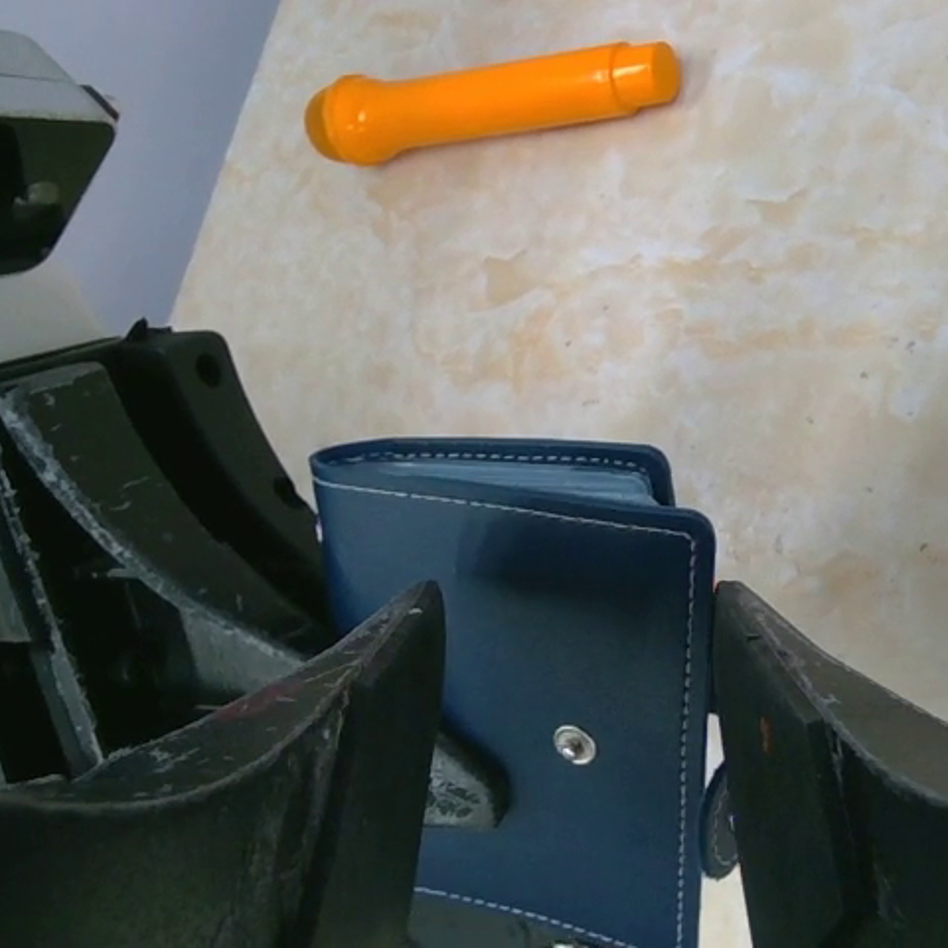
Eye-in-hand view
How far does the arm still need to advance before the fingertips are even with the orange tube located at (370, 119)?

0.365 metres

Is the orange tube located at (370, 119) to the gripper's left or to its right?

Left

